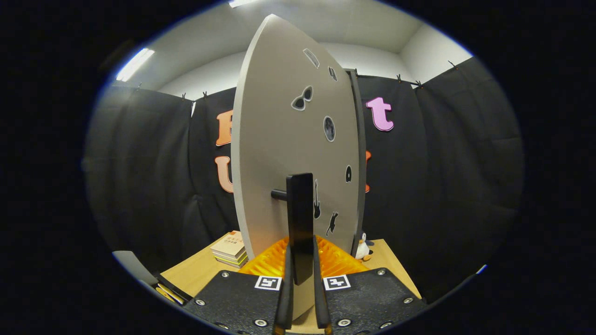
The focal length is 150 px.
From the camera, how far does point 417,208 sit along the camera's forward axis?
77.0 cm

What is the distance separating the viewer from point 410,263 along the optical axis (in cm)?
77.5

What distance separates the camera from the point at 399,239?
80.6cm

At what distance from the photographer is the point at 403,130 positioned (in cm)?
76.4

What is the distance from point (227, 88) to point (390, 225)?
5.528 ft

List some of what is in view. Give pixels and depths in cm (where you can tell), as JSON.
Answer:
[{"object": "small penguin toy", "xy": [363, 249], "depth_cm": 59.6}, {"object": "wooden tabletop", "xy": [195, 275]}, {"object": "shoe cabinet door", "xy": [288, 139]}, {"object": "dark upright handle bar", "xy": [300, 223]}]

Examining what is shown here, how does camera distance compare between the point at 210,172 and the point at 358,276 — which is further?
the point at 210,172

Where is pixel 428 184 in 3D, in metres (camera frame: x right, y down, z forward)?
(0.821, 0.081, 0.739)

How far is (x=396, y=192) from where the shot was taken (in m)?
0.805

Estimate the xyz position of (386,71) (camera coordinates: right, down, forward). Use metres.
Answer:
(0.620, -0.864, 0.735)

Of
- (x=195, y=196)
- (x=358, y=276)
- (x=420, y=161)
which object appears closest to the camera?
(x=358, y=276)

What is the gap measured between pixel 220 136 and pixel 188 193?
556 millimetres

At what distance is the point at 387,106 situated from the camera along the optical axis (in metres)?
0.768

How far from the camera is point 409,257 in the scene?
780 millimetres

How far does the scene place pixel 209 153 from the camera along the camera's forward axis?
0.976 m

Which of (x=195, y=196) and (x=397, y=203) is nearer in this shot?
(x=397, y=203)

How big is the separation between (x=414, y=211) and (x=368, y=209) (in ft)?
1.139

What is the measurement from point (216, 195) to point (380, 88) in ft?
4.717
